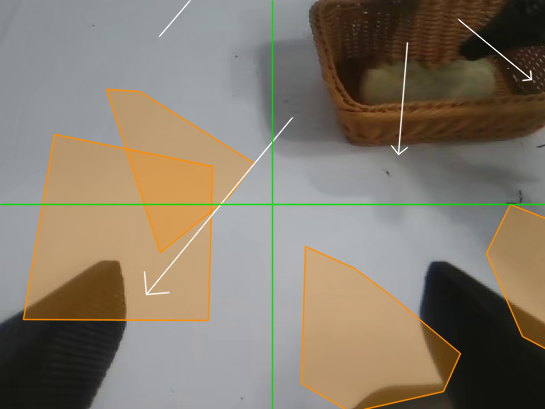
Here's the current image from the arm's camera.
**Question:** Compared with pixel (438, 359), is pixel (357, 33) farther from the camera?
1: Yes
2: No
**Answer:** 1

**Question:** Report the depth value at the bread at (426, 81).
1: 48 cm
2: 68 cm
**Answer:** 1

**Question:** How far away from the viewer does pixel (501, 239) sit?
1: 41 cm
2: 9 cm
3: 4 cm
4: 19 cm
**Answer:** 1

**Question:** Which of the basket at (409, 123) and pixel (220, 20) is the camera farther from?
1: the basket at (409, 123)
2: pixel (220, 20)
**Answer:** 2

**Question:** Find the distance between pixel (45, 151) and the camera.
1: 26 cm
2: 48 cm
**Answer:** 2

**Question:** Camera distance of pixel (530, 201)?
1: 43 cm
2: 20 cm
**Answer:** 1

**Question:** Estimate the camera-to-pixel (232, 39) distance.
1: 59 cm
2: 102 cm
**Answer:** 1

